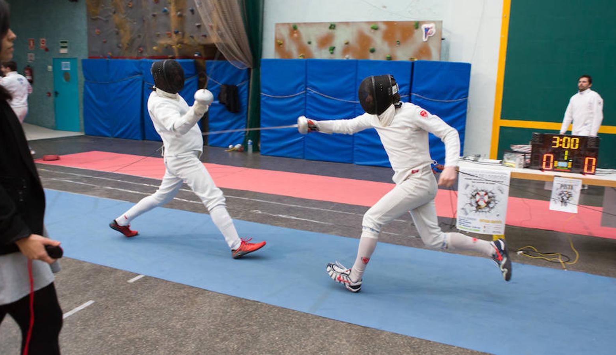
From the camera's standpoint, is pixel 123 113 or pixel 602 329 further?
pixel 123 113

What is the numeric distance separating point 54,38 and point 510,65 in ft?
36.8

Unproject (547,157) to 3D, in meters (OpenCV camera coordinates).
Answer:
(2.08, -0.18, 4.06)

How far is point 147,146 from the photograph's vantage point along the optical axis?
32.8ft

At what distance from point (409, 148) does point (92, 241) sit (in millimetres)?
2754

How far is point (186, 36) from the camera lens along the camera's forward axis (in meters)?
10.2

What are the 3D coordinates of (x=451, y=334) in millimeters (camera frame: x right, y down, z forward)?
(786, 858, 2555)

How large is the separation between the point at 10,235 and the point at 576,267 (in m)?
3.77

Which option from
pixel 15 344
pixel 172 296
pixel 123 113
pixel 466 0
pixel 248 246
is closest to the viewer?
pixel 15 344

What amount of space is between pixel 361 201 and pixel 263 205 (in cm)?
121

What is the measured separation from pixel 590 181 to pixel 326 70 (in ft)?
18.0

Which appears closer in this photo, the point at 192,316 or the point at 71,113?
the point at 192,316

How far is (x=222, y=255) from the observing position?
3.74m

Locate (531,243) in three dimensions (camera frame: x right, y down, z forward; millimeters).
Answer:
(1998, 593, 4184)

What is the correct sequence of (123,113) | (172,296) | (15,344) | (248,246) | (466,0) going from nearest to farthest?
(15,344), (172,296), (248,246), (466,0), (123,113)

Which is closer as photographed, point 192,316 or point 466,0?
point 192,316

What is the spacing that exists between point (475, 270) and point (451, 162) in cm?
116

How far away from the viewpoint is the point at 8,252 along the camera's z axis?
1447 mm

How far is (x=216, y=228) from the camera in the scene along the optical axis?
4426 millimetres

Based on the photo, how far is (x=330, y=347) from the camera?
7.90 ft

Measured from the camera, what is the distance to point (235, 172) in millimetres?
7383

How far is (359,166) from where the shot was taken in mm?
8422

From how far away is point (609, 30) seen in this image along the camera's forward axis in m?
7.21
